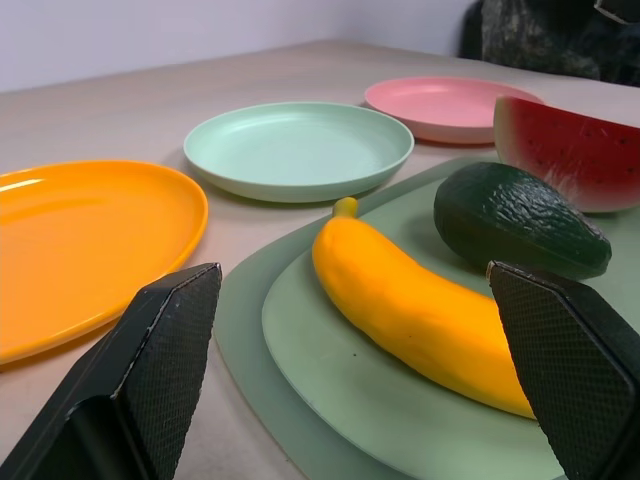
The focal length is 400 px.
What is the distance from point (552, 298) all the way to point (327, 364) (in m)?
0.102

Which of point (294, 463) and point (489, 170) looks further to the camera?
point (489, 170)

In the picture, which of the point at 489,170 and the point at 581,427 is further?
the point at 489,170

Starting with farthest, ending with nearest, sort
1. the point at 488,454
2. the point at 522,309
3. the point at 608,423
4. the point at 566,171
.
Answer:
the point at 566,171 > the point at 488,454 > the point at 522,309 > the point at 608,423

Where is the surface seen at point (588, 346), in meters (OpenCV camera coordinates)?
(0.044, 0.017, 0.064)

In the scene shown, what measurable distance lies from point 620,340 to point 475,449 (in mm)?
85

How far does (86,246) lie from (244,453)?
0.174m

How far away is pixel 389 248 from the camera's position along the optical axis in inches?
6.92

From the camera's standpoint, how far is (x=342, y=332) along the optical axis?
0.172 m

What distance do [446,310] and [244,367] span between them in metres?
0.086

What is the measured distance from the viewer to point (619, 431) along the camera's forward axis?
0.059 metres

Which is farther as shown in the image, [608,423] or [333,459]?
[333,459]

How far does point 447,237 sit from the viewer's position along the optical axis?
208 millimetres

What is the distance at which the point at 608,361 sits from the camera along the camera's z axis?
6.0 cm

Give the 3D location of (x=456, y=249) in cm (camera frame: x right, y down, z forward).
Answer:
(7.2, 0.4, 20.8)

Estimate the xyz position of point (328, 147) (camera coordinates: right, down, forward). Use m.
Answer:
(0.008, -0.088, 0.367)

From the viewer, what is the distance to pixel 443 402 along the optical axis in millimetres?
144

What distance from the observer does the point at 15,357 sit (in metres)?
0.164

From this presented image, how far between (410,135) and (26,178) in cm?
29.6

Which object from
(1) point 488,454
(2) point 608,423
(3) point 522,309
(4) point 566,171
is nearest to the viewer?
(2) point 608,423

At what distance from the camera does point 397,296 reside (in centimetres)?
15.2

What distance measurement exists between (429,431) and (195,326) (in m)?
0.096

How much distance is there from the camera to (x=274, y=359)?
16.2 centimetres
